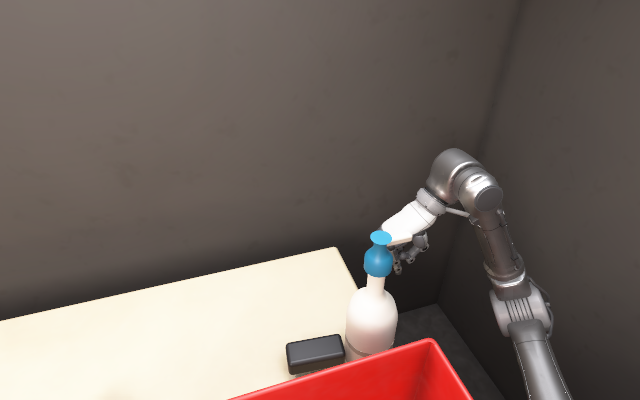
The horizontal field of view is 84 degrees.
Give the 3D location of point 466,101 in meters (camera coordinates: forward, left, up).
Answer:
(1.107, -0.452, 0.304)

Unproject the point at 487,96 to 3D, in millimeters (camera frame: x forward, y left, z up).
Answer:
(1121, -524, 324)

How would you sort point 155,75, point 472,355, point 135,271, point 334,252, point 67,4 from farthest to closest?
point 472,355
point 135,271
point 334,252
point 155,75
point 67,4

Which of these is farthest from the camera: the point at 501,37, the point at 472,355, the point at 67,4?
the point at 472,355

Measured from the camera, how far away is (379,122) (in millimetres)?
1055

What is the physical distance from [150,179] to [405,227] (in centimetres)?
66.8

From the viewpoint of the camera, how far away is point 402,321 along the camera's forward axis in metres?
1.63

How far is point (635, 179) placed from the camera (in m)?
0.78

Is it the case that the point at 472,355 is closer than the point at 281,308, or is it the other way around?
the point at 281,308

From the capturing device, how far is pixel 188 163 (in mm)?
947

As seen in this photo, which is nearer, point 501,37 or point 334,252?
point 334,252

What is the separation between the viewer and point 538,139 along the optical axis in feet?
3.29

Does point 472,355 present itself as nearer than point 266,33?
No

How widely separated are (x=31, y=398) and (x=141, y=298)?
24.7 centimetres

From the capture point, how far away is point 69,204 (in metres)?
0.91

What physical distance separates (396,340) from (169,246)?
103.0 centimetres

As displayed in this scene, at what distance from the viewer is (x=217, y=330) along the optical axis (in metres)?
0.75

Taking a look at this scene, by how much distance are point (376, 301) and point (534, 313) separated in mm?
362

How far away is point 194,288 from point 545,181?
0.98m

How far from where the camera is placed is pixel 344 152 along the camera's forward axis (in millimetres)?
1076

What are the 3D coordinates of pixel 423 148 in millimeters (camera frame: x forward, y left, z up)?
(1160, -335, 167)

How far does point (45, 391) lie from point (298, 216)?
72.8 cm

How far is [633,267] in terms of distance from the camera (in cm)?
82.0
